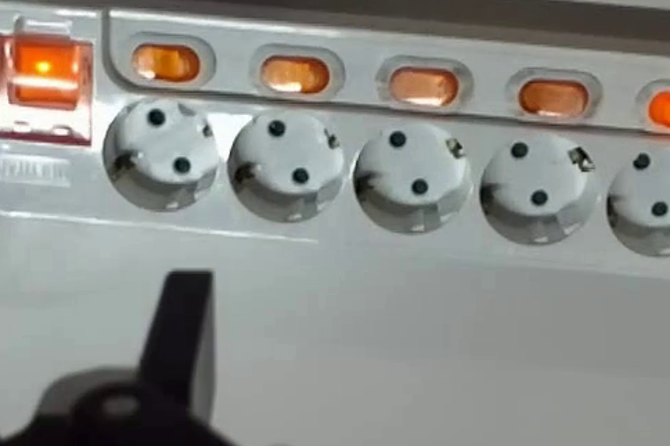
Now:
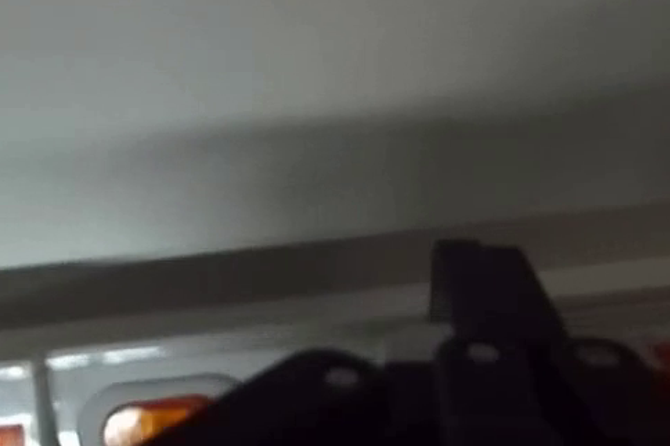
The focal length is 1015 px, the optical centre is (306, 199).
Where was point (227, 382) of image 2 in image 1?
[202, 43]
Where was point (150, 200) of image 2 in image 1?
out of view
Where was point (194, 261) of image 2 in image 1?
out of view
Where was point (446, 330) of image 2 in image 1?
on the gripper
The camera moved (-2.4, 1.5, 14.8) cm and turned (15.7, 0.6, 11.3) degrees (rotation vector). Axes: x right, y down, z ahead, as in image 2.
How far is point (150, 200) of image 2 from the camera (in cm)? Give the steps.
Match in image 1: out of view, so can't triangulate
Estimated depth ≈ 19.8 cm
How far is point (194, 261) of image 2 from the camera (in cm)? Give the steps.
Match in image 1: out of view, so can't triangulate
Estimated depth ≈ 19.9 cm
